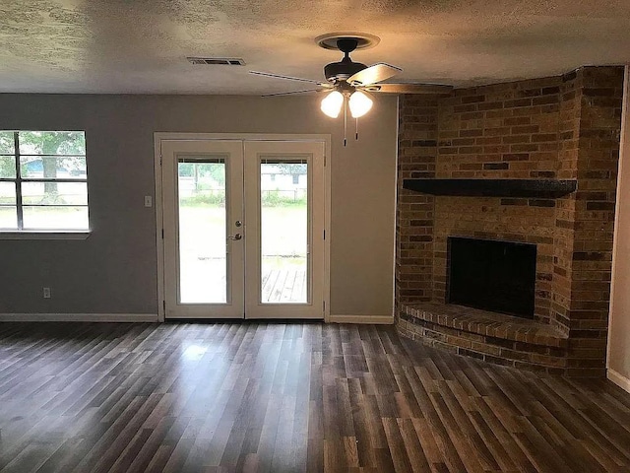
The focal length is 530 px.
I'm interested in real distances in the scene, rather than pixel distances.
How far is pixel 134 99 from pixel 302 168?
5.99 ft

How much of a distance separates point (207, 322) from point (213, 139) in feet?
6.19

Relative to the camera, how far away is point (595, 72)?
12.7 ft

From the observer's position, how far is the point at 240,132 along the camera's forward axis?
17.3 ft

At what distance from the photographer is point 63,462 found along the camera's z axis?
2779mm

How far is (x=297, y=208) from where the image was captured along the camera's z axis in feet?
17.7

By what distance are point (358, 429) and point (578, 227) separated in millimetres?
2260

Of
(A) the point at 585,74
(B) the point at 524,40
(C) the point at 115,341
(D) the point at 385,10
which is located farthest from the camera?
(C) the point at 115,341

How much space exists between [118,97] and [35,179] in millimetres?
1216

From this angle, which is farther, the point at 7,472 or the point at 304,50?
the point at 304,50

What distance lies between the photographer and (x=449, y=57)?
355cm

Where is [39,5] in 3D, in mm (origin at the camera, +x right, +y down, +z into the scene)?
(-1302, -1093, 2488)

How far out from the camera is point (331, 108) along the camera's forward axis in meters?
3.08

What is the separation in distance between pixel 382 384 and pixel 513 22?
2519mm

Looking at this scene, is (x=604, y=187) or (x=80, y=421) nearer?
(x=80, y=421)

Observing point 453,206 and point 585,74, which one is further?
point 453,206

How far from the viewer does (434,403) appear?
353cm

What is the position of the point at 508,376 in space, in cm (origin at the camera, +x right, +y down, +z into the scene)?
(148, 107, 402)

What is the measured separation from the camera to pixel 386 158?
5285 mm

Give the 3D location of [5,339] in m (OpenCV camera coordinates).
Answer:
(-2.88, 0.96, 4.89)

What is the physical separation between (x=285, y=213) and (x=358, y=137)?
41.9 inches

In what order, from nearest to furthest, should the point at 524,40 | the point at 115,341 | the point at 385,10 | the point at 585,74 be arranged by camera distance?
the point at 385,10 < the point at 524,40 < the point at 585,74 < the point at 115,341

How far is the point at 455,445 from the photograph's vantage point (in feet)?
9.75
